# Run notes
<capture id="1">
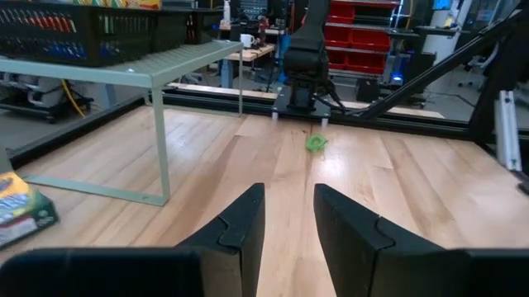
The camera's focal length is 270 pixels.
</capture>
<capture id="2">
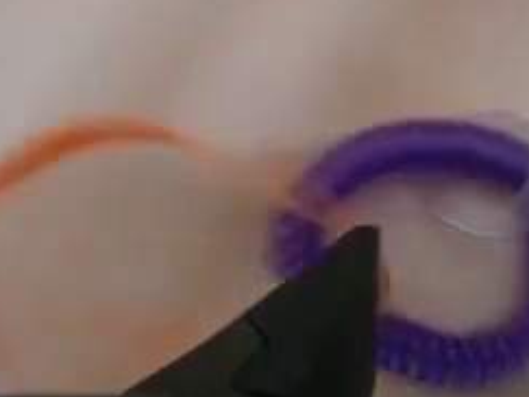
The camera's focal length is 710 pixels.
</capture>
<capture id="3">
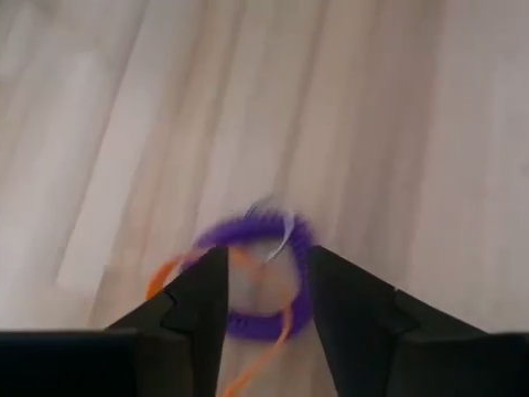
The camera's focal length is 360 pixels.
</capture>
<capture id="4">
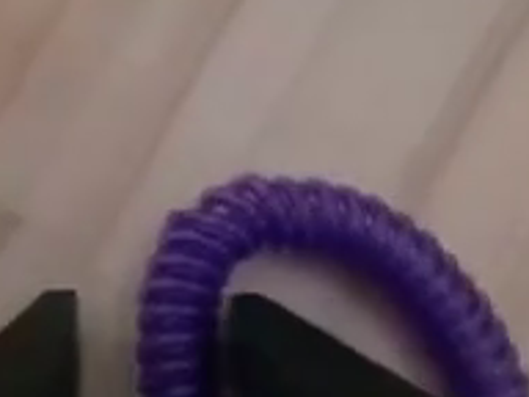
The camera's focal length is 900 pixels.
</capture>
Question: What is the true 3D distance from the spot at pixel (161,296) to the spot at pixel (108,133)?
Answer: About 23 millimetres.

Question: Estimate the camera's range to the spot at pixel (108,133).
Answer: About 112 millimetres.

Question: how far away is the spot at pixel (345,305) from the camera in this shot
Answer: About 112 millimetres.

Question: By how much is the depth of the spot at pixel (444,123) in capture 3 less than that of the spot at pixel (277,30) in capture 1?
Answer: 3155 millimetres.

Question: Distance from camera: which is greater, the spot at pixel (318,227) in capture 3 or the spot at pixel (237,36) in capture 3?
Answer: The spot at pixel (237,36) in capture 3.

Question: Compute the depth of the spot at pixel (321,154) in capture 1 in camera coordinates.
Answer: About 455 millimetres.

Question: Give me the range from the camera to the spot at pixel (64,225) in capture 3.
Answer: About 161 millimetres.

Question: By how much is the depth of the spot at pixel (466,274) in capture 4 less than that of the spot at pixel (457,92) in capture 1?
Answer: 3532 millimetres.

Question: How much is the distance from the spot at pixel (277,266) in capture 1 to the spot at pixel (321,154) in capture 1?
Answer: About 244 millimetres.

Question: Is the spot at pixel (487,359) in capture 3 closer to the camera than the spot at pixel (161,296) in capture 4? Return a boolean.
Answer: True

